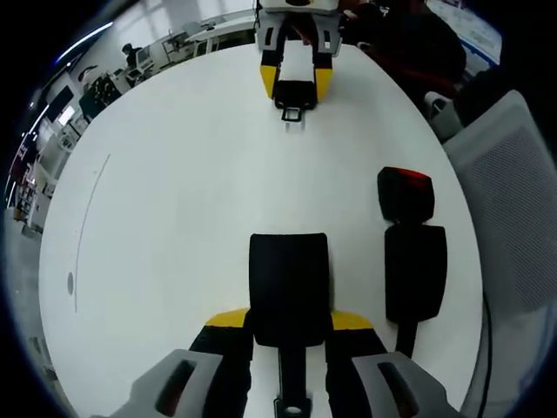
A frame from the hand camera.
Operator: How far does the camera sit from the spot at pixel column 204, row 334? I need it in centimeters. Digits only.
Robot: 6.9
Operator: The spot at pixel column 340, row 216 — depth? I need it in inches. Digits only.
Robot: 6.0
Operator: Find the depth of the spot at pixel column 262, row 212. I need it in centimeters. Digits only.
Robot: 15.6
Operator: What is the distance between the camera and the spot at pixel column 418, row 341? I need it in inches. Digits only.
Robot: 4.3
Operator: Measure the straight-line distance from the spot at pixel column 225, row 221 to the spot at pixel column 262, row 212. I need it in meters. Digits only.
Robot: 0.033
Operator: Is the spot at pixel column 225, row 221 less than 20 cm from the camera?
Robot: yep
